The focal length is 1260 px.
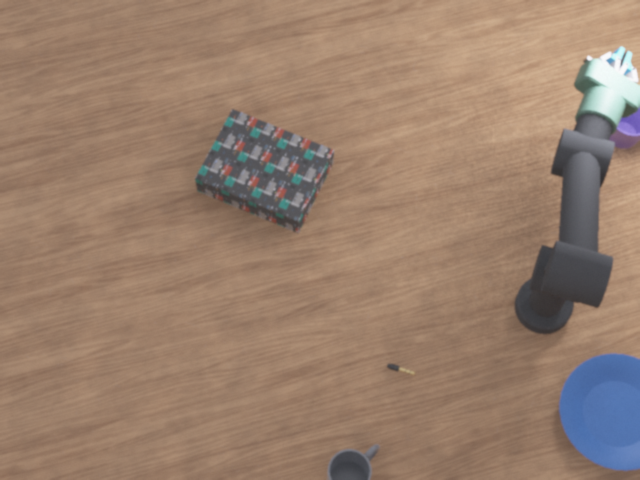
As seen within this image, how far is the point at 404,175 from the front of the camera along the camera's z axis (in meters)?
2.41

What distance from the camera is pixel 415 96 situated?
8.117ft

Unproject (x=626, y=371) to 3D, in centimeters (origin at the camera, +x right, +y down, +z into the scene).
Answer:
(54.9, 23.5, 225.3)

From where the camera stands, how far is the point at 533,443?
2.21 m

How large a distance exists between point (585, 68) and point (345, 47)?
0.56 m

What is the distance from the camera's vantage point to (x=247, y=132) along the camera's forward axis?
2.38m

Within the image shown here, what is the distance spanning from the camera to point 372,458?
2.18 meters

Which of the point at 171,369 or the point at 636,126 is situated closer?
the point at 171,369

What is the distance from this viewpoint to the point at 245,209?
2.37 metres

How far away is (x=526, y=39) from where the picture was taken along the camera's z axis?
2525mm

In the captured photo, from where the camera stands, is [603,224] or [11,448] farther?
[603,224]

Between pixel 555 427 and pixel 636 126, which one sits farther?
pixel 636 126

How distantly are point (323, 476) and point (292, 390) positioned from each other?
164 millimetres

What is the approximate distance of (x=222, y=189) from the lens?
2330 millimetres

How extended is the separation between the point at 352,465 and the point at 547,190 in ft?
2.13

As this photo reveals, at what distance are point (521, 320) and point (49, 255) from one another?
879mm

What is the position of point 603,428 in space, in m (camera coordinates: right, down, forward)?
(0.500, 0.333, 2.220)
